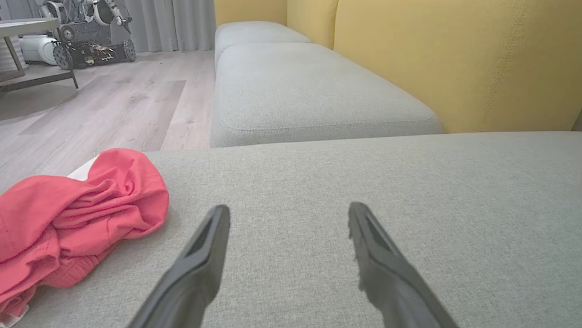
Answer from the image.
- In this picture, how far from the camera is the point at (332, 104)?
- Roughly 74.3 centimeters.
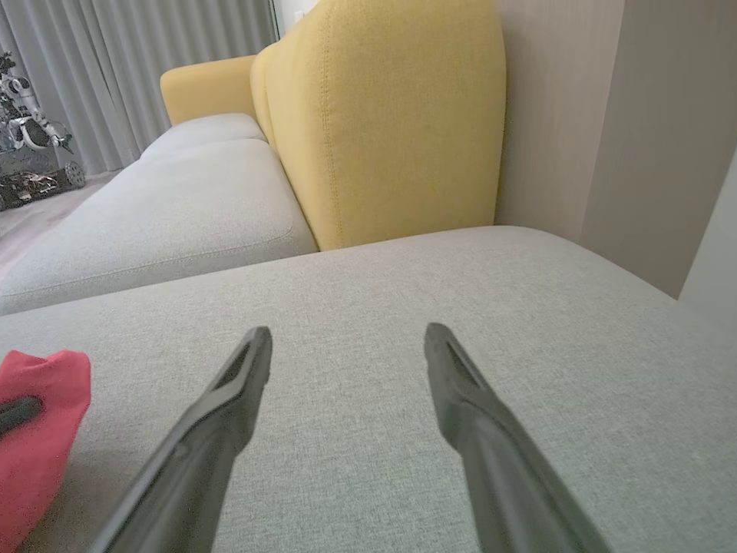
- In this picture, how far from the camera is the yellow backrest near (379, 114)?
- Roughly 55.3 centimeters.
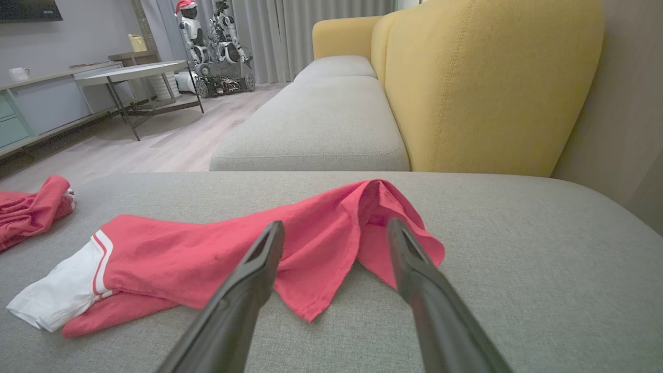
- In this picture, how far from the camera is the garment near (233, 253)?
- Roughly 24.5 centimeters.
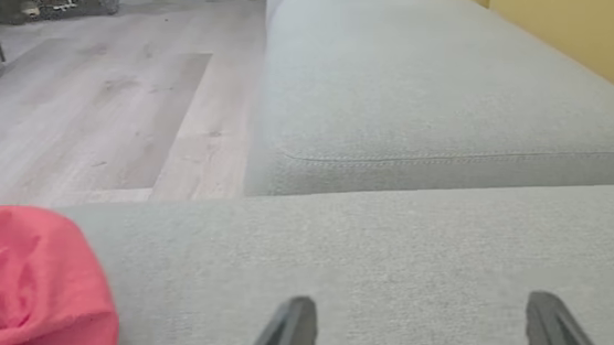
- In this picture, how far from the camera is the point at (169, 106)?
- Roughly 183.4 centimeters.
